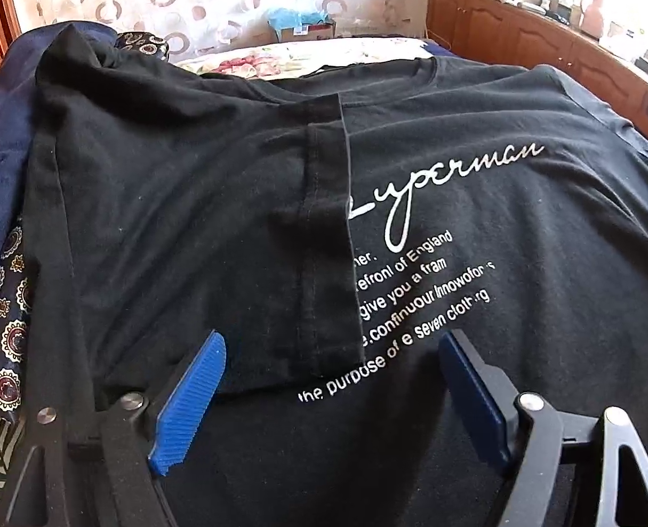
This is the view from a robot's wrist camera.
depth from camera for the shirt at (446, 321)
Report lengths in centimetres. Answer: It's 12.5cm away.
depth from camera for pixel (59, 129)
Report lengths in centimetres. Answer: It's 10.6cm away.
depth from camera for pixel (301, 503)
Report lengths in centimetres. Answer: It's 8.8cm away.
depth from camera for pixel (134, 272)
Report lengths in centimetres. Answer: It's 12.5cm away.
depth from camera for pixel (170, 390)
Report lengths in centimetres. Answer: It's 7.9cm away.
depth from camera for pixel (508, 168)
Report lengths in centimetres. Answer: It's 18.2cm away.
